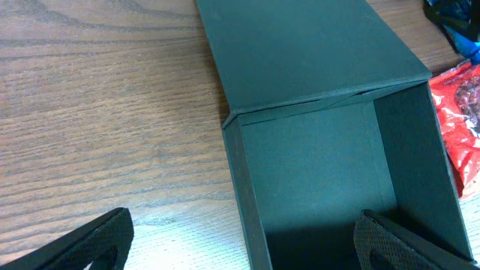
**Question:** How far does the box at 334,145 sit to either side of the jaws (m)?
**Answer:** Roughly 0.113 m to the right.

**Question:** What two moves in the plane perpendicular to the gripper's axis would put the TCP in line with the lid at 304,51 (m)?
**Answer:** Move the gripper 0.062 m to the right and 0.041 m up.

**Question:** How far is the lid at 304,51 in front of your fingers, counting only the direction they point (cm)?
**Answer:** Approx. 18.1 cm.

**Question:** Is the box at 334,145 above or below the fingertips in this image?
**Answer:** The box at 334,145 appears above the fingertips in the image.

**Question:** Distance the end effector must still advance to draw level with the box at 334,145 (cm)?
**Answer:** 19.1 cm from the fingertips.

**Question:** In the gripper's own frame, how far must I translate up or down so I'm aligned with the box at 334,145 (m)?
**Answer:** It's 0.070 m down.

